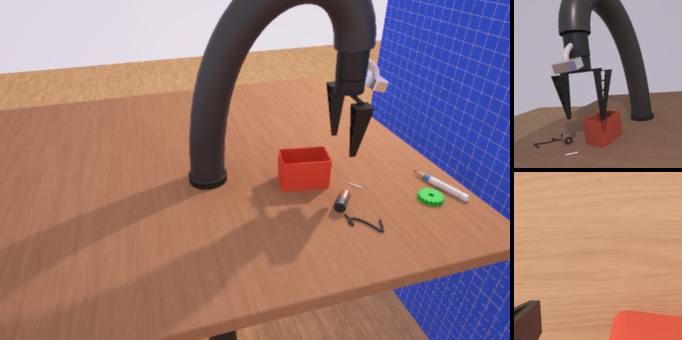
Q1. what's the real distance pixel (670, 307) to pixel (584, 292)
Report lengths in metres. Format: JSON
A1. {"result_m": 0.053}

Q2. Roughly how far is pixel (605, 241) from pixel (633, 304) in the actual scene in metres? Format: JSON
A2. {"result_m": 0.042}

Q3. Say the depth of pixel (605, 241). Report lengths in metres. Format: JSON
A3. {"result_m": 0.219}

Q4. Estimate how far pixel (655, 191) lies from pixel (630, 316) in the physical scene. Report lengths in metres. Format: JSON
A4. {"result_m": 0.073}

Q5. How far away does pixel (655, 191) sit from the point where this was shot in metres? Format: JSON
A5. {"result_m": 0.209}

